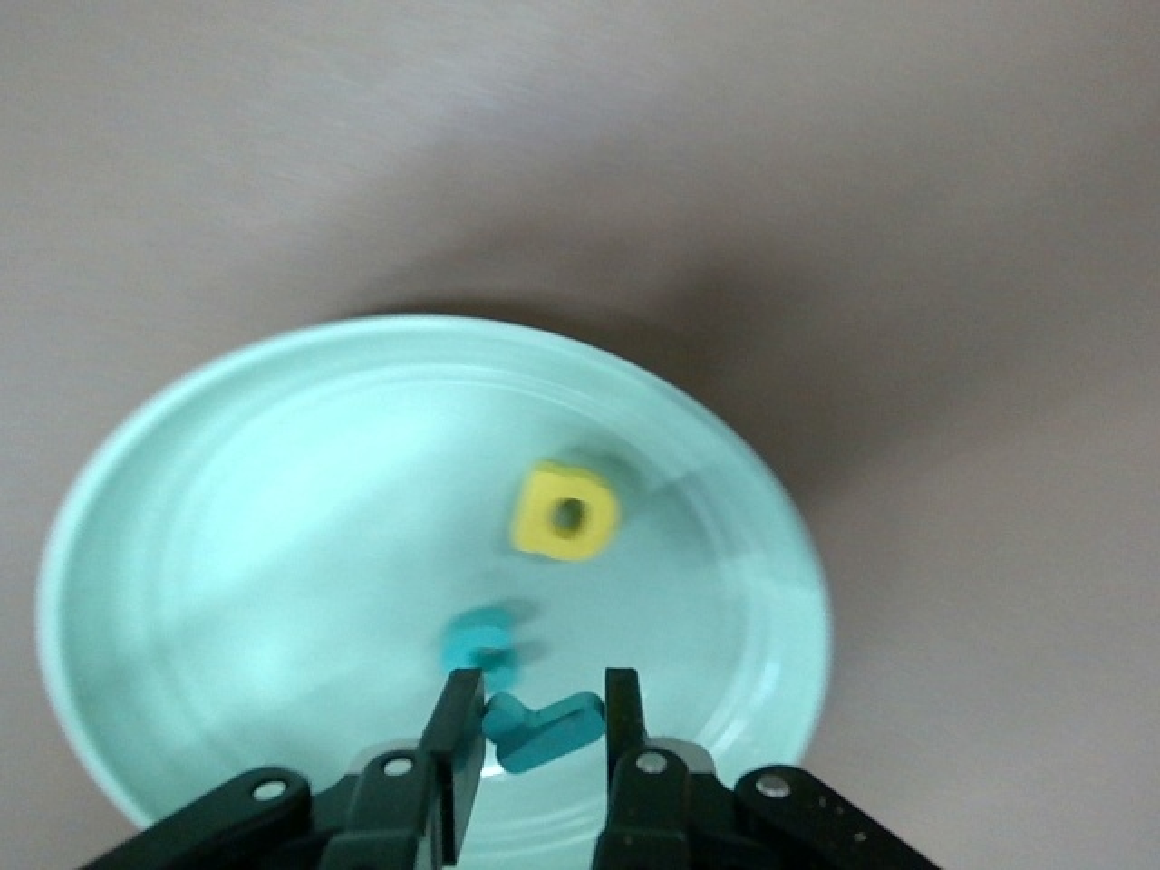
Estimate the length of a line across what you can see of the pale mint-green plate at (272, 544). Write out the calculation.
Real size ≈ 18.1 cm
Edge pixels: (43, 585), (806, 533)
Size in the image = √((806 - 43)² + (585 - 533)²) = 765 px
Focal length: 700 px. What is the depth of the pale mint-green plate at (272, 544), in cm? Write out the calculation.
Depth = focal length × real size / size in the image = 700 × 18.1 / 765 = 16.6 cm
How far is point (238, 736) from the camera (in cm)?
20.1
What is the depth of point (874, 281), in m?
0.175
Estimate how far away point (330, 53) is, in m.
0.148
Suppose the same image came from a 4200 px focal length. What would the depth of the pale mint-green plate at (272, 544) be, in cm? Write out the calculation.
Depth = focal length × real size / size in the image = 4200 × 18.1 / 765 = 99.4 cm
